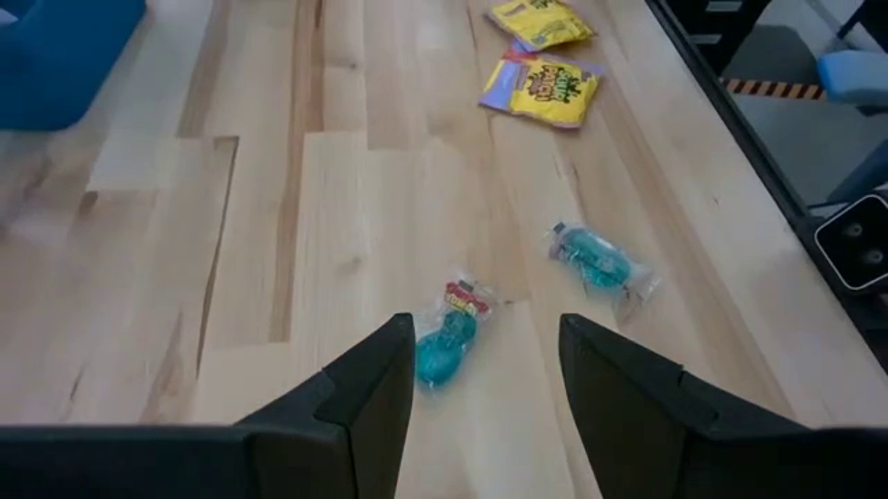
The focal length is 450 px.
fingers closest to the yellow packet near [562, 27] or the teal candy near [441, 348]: The teal candy.
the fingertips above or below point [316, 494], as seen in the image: Above.
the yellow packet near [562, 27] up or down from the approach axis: Up.
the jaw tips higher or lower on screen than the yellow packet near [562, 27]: Lower.
